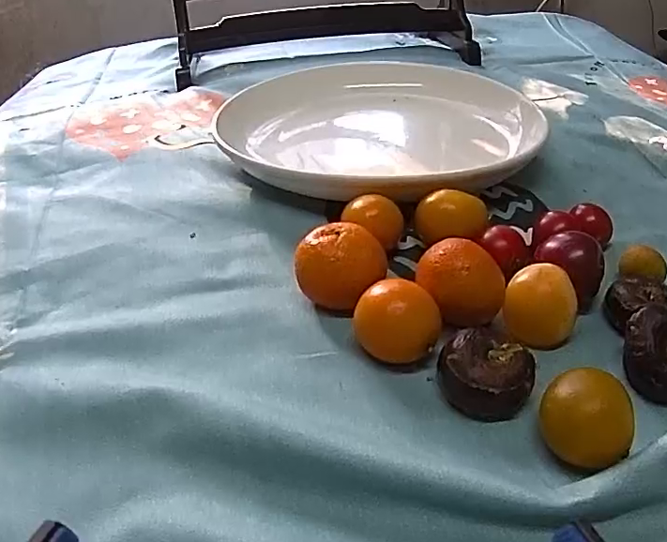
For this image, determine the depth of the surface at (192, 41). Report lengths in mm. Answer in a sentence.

The camera is separated from the surface at (192, 41) by 656 mm.

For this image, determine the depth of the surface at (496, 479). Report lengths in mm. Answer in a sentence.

The camera is separated from the surface at (496, 479) by 191 mm.

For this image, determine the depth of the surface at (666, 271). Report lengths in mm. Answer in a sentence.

The camera is separated from the surface at (666, 271) by 293 mm.

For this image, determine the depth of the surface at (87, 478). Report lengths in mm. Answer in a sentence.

The camera is separated from the surface at (87, 478) by 213 mm.

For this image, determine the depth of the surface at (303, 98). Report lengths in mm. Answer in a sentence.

The camera is separated from the surface at (303, 98) by 513 mm.

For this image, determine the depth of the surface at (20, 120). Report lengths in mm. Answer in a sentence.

The camera is separated from the surface at (20, 120) by 564 mm.

